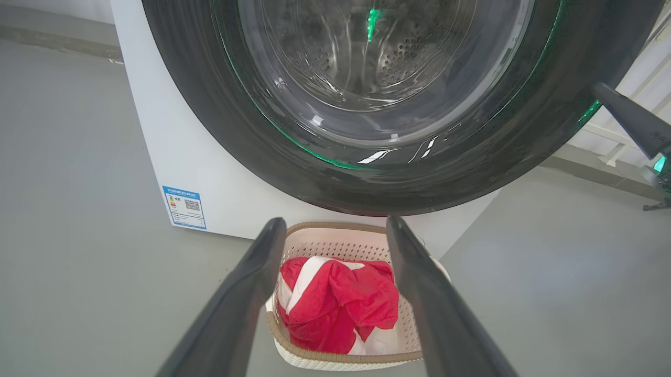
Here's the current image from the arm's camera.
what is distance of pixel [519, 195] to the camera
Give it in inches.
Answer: approximately 44.0in
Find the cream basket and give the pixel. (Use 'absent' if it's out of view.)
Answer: [335, 235]
